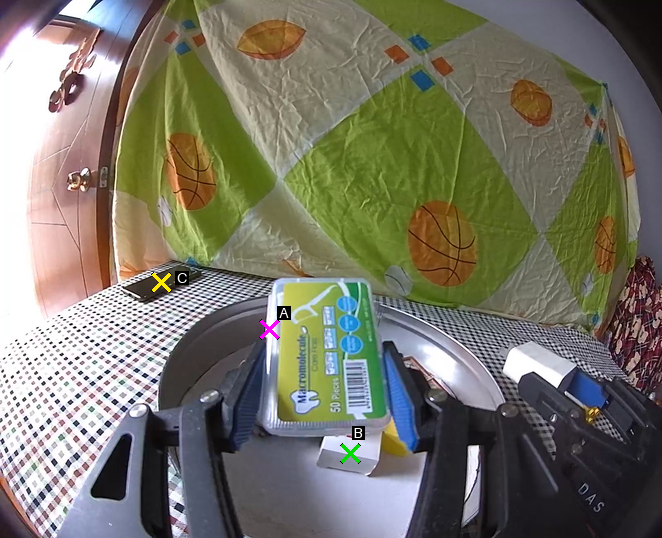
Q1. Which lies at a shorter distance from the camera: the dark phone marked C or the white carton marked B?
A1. In this photo, of the dark phone marked C and the white carton marked B, the one closer to the camera is the white carton.

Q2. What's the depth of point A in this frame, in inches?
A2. Point A lies at roughly 4.4 inches from the camera.

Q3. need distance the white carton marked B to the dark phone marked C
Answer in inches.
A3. Straight-line distance, the white carton marked B to the dark phone marked C: 16.5 inches.

